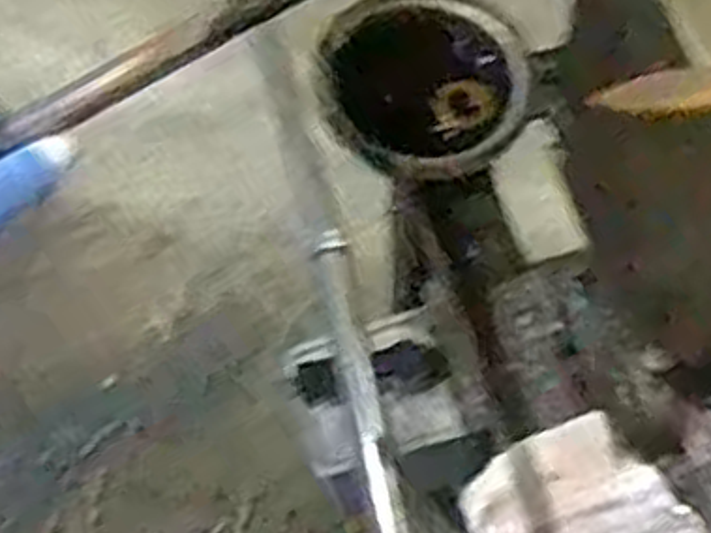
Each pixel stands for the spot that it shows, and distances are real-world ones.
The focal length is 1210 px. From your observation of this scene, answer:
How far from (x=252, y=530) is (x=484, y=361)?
0.73 metres

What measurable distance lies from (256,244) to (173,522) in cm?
35.8

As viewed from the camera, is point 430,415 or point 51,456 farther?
point 51,456

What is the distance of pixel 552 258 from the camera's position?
730 millimetres

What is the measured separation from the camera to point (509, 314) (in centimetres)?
73.7

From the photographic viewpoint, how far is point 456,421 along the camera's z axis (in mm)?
740

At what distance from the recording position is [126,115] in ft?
5.17

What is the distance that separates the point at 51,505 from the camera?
143.4cm

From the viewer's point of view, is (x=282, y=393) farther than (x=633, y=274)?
Yes

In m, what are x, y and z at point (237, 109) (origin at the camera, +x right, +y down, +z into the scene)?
(-0.149, -0.199, 1.559)

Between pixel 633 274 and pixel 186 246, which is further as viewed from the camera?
pixel 186 246

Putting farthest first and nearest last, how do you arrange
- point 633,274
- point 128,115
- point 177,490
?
point 128,115
point 177,490
point 633,274

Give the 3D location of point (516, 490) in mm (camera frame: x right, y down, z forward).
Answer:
(91, 126, 681)

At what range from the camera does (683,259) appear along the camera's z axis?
27.16 inches

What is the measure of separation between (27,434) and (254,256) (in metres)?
0.34

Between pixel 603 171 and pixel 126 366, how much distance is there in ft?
3.04

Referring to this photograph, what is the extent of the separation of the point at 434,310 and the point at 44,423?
856 mm

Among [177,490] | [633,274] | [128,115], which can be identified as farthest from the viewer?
[128,115]

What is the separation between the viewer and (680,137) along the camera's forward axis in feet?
2.26

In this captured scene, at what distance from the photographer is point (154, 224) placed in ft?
5.13

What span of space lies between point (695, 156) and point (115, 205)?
1.01 metres

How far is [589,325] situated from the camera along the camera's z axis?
71.3 centimetres

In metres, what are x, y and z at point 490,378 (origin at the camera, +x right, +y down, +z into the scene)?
(0.082, 0.068, 0.735)
